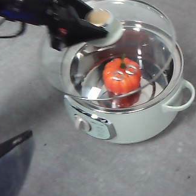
Operator: how far is the pot at column 132, row 118 away from the gripper tips
Report lengths in cm.
Robot: 33.6 cm
Operator: How should I move, left or right, to get my gripper in line with the orange pumpkin at column 121, row 77?
Robot: left
Operator: How far is the orange pumpkin at column 121, row 77 in front of your fingers, counting only the direction they point (cm)?
Robot: 39.0 cm
